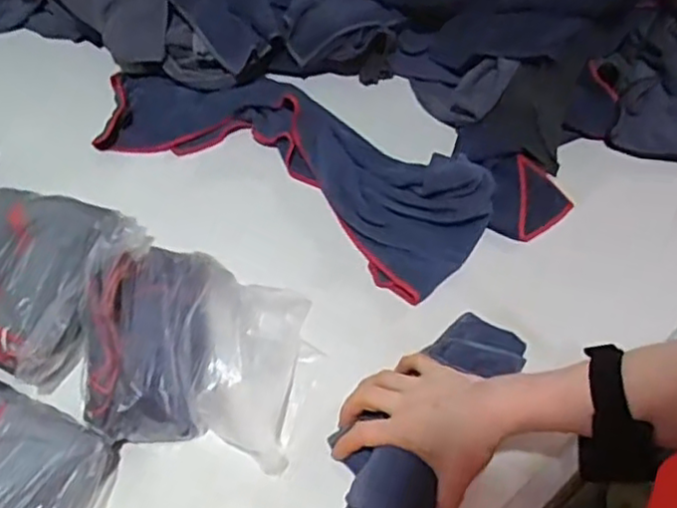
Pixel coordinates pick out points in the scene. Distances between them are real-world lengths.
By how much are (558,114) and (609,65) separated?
81mm

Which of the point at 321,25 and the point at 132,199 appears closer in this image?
the point at 132,199

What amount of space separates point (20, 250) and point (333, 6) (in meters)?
0.441

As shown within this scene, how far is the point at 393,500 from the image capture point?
1.612ft

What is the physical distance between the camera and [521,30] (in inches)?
28.41

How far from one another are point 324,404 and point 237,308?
0.115 meters

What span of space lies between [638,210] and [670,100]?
0.138m

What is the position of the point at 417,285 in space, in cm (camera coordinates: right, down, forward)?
(7.6, 3.0, 64.3)

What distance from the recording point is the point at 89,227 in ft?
2.106

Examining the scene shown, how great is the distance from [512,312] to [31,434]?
0.423 m

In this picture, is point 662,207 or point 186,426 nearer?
point 186,426

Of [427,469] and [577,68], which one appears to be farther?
[577,68]

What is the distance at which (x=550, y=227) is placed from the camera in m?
0.680

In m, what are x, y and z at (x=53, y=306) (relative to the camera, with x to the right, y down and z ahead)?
(-0.252, 0.046, 0.596)

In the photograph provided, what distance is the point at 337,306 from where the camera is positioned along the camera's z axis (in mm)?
655

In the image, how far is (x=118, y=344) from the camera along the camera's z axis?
57.7 cm

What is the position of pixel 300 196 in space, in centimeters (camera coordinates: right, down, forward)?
(-4.1, -6.2, 72.9)

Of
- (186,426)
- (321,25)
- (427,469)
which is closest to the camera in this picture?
(427,469)

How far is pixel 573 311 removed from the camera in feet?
2.067

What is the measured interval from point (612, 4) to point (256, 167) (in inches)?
16.18

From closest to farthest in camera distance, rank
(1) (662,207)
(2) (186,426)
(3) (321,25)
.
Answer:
(2) (186,426), (1) (662,207), (3) (321,25)

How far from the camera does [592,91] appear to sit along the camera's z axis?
2.392ft

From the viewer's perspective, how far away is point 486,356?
1.804ft
